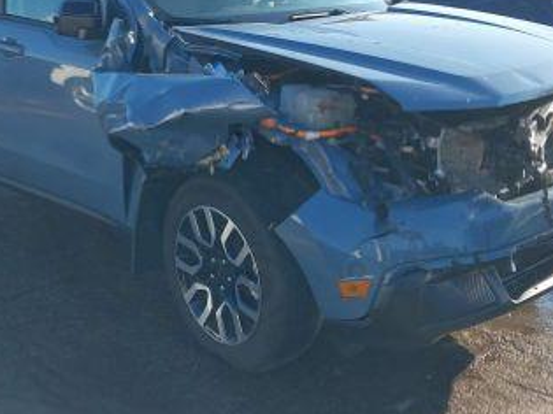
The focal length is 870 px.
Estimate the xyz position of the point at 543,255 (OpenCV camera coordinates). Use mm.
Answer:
(1073, 191, 3631)

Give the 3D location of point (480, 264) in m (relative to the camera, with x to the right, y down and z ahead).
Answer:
(0.75, 0.21, 3.33)

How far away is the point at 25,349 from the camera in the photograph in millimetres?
4021

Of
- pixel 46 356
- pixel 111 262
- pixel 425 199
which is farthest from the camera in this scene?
pixel 111 262

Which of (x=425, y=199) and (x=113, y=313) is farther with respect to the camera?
(x=113, y=313)

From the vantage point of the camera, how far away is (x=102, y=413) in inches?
139

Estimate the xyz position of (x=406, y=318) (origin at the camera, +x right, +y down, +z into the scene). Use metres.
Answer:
(0.47, 0.40, 3.25)

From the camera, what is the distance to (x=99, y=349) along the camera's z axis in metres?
4.03

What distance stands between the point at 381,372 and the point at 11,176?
92.7 inches

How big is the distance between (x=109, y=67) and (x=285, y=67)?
0.90 meters

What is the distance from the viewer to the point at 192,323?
3.92m

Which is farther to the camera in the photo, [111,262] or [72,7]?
[111,262]

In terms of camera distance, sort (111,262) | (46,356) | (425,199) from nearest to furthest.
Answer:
1. (425,199)
2. (46,356)
3. (111,262)

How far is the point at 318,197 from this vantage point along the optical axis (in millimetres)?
3296

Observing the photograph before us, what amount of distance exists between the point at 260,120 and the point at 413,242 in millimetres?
761

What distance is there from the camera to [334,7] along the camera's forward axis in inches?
179

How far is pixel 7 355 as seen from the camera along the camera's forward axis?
3968 millimetres

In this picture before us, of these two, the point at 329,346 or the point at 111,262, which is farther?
the point at 111,262

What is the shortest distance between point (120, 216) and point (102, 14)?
97 cm

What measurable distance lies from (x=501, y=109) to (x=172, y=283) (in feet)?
5.32

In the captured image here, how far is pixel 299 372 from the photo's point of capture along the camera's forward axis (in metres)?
3.85

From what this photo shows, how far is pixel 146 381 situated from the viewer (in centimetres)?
376

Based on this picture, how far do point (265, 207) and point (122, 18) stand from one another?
125cm
